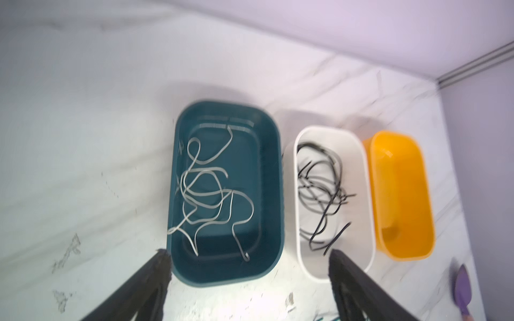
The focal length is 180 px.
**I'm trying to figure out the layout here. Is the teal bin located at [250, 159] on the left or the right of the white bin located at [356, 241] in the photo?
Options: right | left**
left

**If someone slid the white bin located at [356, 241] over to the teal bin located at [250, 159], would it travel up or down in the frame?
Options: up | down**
up

